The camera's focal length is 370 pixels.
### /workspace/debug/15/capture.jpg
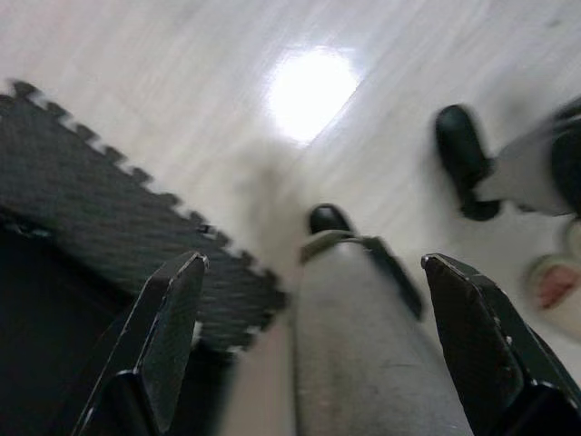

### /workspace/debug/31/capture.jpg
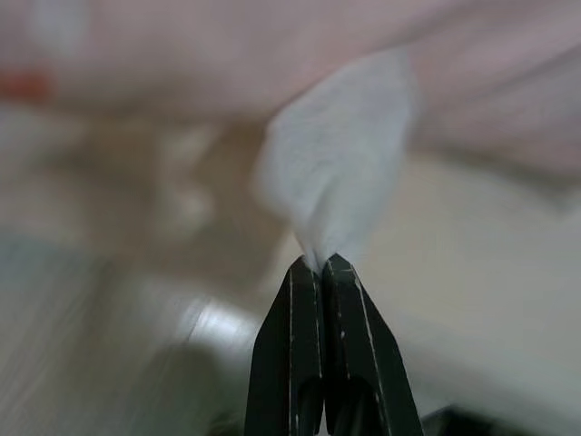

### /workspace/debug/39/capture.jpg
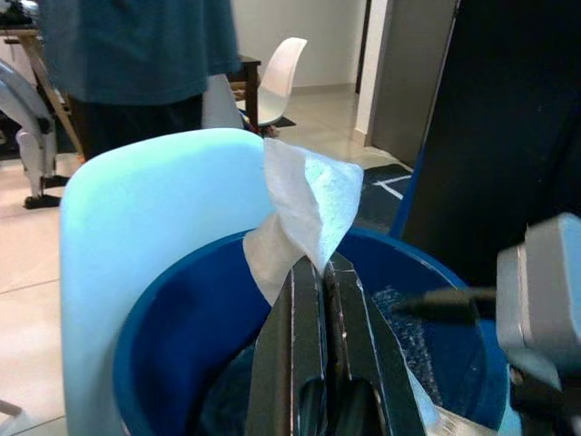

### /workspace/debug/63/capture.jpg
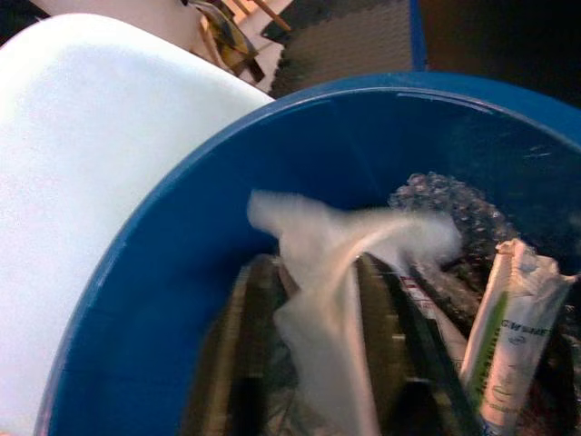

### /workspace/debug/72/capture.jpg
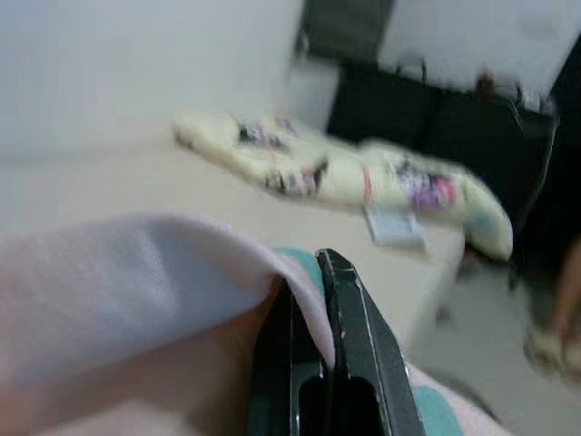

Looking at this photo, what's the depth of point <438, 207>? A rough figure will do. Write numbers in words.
ninety-five centimetres
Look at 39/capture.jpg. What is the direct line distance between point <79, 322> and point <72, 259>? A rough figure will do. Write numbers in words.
six centimetres
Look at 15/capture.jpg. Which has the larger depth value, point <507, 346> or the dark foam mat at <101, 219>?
the dark foam mat at <101, 219>
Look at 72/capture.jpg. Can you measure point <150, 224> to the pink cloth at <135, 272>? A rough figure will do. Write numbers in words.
one centimetre
